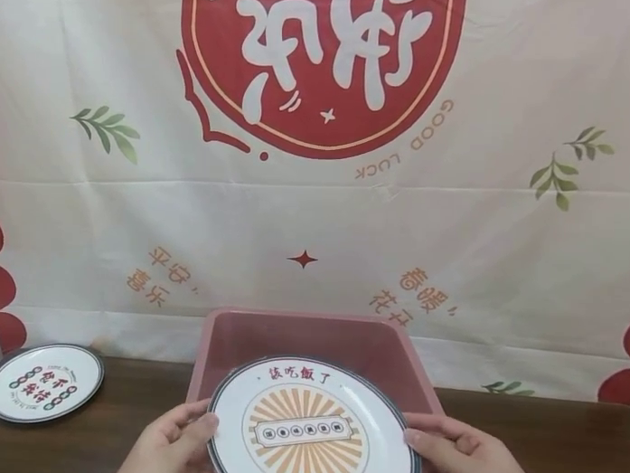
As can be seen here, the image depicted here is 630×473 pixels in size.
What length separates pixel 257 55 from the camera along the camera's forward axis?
51.1 centimetres

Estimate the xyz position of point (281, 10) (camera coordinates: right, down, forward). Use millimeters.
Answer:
(-38, -279, 494)

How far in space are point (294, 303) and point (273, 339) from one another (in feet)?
0.234

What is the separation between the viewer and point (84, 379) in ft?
2.021

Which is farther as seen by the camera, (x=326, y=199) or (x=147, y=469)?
(x=326, y=199)

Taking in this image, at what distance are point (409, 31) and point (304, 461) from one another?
499 millimetres

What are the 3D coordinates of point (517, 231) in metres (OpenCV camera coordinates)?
(0.251, -0.006, 0.657)

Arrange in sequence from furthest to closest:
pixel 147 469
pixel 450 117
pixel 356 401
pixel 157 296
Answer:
pixel 157 296 → pixel 450 117 → pixel 356 401 → pixel 147 469

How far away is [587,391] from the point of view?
2.500ft

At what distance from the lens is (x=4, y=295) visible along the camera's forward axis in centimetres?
60.9

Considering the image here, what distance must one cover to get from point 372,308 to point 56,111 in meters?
0.554

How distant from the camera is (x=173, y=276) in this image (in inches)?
25.32

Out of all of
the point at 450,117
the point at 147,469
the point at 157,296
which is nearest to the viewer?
the point at 147,469

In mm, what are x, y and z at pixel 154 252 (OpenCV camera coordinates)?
(-239, 27, 618)

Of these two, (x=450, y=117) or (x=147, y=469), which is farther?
(x=450, y=117)

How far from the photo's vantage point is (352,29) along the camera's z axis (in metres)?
0.516

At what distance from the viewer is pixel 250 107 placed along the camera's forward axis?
1.754 feet

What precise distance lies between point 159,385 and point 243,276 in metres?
0.243

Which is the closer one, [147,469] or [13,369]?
[147,469]

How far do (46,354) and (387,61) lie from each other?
2.282 ft

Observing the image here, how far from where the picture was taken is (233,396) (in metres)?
0.404

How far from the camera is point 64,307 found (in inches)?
25.08

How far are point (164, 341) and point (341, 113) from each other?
0.486 metres
